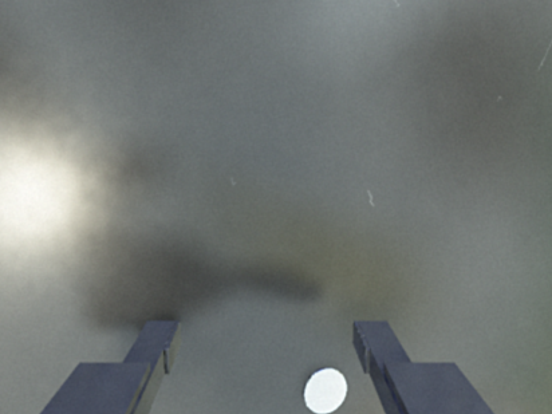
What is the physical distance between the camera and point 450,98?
197mm

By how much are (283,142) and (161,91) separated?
5.0 centimetres

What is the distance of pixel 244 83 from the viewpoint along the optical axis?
167 millimetres

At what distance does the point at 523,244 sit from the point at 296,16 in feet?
0.50

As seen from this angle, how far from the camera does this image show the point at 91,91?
0.495 feet

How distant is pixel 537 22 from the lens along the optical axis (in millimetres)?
208

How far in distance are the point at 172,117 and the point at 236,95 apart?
26 mm

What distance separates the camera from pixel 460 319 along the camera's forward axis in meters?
0.21

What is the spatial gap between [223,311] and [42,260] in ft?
0.22

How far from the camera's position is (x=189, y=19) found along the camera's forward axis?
0.16 meters

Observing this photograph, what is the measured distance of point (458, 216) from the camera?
0.667 feet

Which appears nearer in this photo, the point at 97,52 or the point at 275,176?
the point at 97,52

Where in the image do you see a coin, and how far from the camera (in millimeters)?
(324, 390), 187 millimeters

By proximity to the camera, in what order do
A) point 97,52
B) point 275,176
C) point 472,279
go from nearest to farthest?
point 97,52 < point 275,176 < point 472,279

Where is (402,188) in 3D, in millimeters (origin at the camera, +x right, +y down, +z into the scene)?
(56, -8, 193)

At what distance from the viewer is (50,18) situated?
145 millimetres

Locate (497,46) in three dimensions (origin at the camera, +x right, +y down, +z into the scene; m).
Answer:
(0.102, -0.074, 0.202)

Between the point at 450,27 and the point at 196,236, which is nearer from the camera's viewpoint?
the point at 196,236
